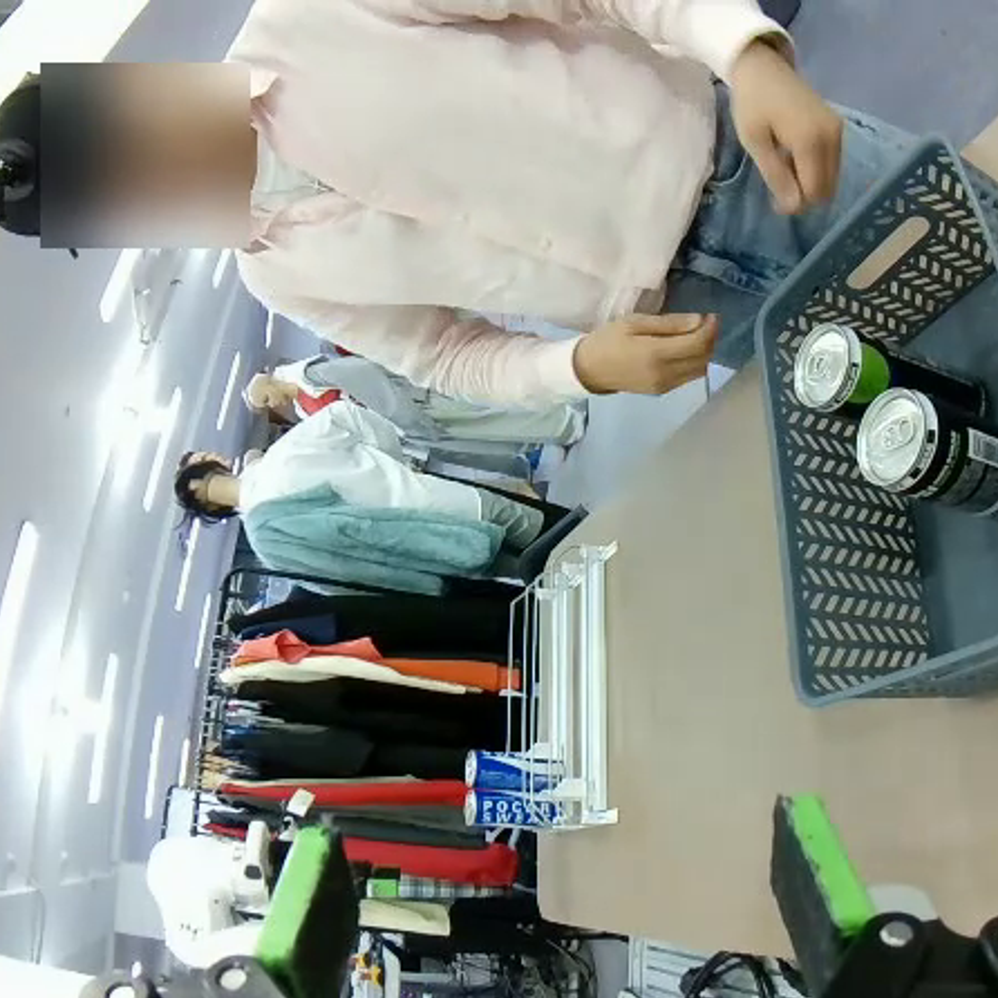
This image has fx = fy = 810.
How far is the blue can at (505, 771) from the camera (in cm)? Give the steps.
Actual size ≈ 13.2 cm
Edges: (465, 768), (559, 775)
Apparent size = √((559 − 465)² + (775 − 768)²) = 94 px
Depth = focal length × actual size ÷ apparent size = 810 × 13.2 ÷ 94 = 113.7 cm
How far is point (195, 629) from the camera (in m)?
4.71
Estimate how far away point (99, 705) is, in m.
3.48
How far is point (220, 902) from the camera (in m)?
0.91
